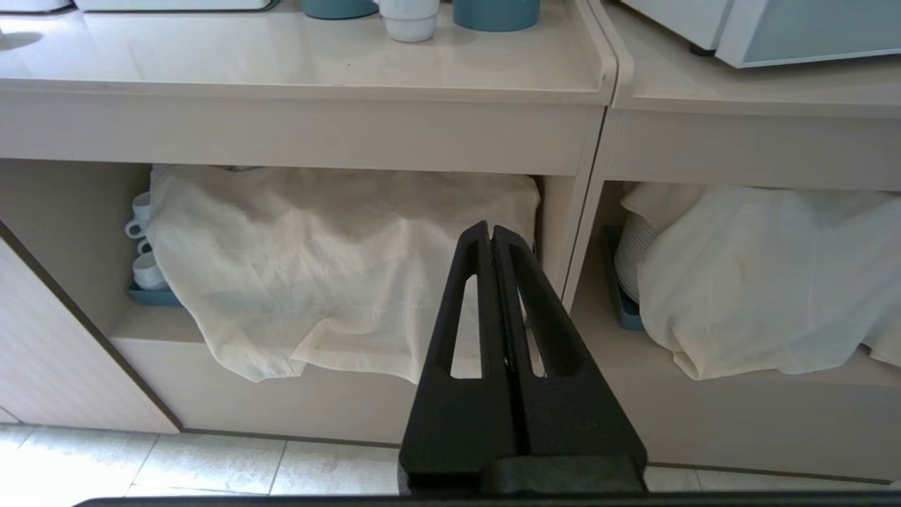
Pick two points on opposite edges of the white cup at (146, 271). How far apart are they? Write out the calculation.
True size ≈ 6.9 cm
Opposite edges: (139, 256), (154, 289)
Size in the image = √((154 − 139)² + (289 − 256)²) = 36 px
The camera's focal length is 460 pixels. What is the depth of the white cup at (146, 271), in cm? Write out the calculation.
Depth = focal length × true size / size in the image = 460 × 6.9 / 36 = 88.2 cm
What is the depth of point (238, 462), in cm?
105.7
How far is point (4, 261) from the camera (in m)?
0.680
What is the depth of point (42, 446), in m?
1.095
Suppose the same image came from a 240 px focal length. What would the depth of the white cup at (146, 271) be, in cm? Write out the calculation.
Depth = focal length × true size / size in the image = 240 × 6.9 / 36 = 46.0 cm
